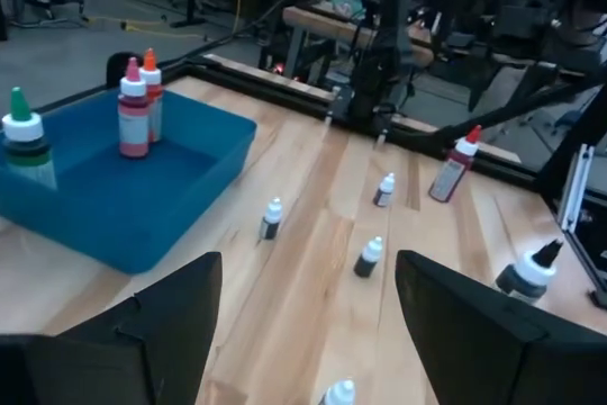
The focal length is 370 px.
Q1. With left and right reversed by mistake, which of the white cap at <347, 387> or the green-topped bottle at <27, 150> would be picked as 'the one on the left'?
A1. the white cap

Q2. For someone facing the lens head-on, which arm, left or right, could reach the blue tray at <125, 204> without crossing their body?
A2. right

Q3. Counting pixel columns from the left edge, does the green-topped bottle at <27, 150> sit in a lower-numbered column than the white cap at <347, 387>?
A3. yes

